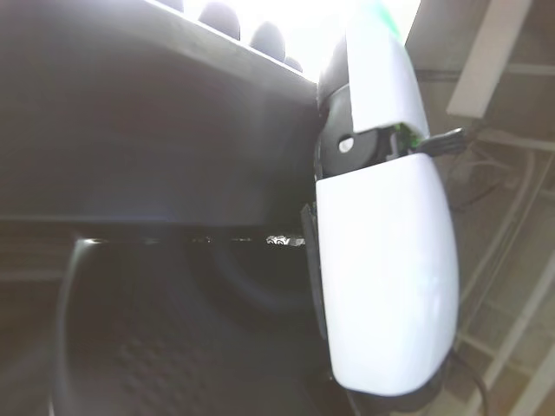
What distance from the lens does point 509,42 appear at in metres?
1.531

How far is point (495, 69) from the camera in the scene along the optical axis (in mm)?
1585

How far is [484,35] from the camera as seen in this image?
1588mm

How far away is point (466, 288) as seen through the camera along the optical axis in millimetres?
2075
